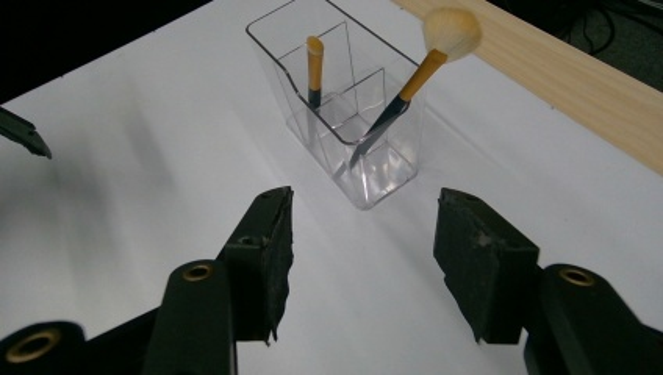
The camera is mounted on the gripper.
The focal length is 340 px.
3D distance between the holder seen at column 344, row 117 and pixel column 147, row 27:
41 cm
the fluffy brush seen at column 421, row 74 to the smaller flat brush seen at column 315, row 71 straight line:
5 cm
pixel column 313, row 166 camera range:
30 cm
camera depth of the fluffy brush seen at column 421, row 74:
17 cm
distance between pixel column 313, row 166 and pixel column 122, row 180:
19 cm
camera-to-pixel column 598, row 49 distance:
132 cm
